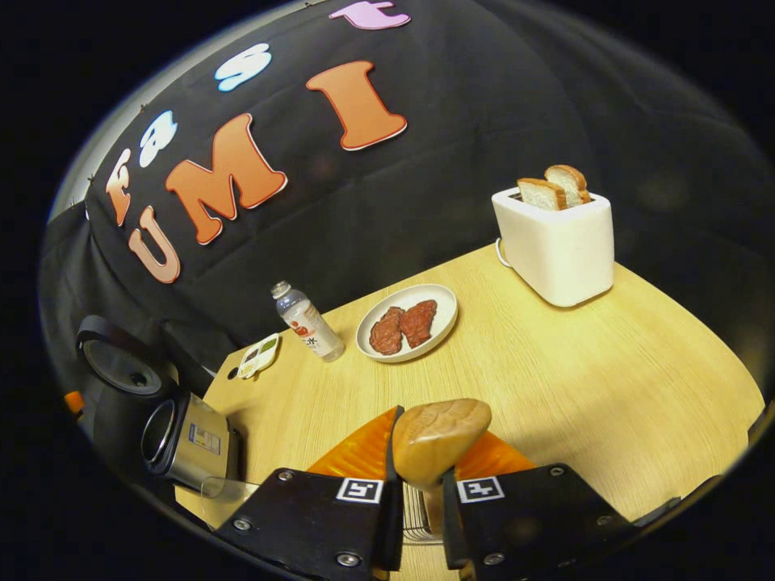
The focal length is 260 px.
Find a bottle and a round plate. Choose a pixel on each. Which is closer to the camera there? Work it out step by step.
Bottle: at (295, 307), depth ~ 42.4 cm
Round plate: at (416, 293), depth ~ 53.7 cm
Comparison: 42.4 < 53.7
Closer to the camera: bottle
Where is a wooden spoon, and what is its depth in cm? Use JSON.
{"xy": [437, 430], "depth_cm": 8.3}
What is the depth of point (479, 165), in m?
0.537
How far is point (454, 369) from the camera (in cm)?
34.8
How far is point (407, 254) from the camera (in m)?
0.670
